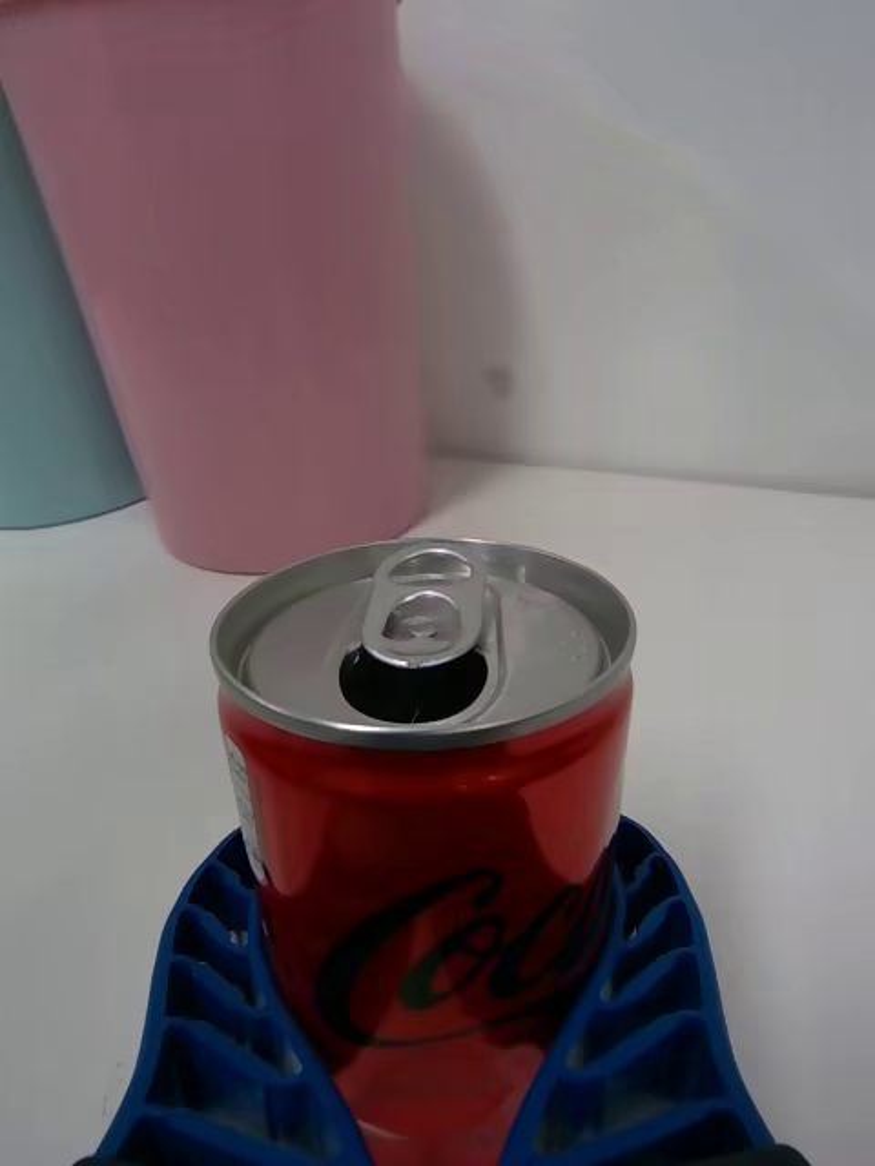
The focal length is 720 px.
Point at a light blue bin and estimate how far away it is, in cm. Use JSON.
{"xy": [59, 434], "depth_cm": 37.8}
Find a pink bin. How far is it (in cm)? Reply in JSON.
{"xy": [232, 228], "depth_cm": 26.1}
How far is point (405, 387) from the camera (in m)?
0.34
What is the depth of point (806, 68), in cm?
28.9
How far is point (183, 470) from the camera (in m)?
0.32
